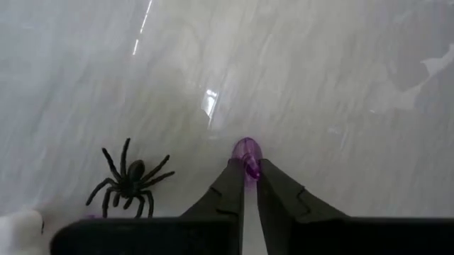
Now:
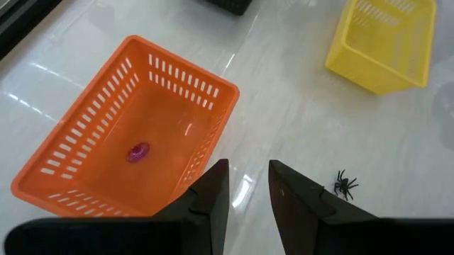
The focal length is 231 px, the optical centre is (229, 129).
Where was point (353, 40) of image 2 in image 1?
out of view
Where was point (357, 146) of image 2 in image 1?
[183, 58]
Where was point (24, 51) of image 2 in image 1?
out of view
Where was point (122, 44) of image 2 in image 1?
out of view
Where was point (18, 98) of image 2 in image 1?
out of view
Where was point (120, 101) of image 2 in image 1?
out of view
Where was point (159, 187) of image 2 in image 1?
out of view
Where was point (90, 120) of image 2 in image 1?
out of view
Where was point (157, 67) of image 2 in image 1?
out of view
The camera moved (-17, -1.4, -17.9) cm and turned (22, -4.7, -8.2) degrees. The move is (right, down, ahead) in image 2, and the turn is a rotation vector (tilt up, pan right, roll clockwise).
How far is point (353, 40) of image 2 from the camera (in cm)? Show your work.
Match in image 1: out of view, so can't triangulate
Depth ≈ 33.2 cm
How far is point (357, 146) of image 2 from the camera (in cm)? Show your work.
Match in image 1: (183, 58)
Lens distortion: small
Corrected for the turn = (183, 58) rotated by (-22, 4.7, 8.2) degrees = (208, 145)
Disparity in x = 208 - 357 = -149 px
Pixels from centre = 208 - 229 = -21 px
Depth = (focal length * move right - pixels from centre * move ahead) / disparity = (231 * (-17) - (-21) * (-17.9)) / (-149) = (-3927 - 375.9) / (-149) = -4302.9 / (-149) = 28.9 cm
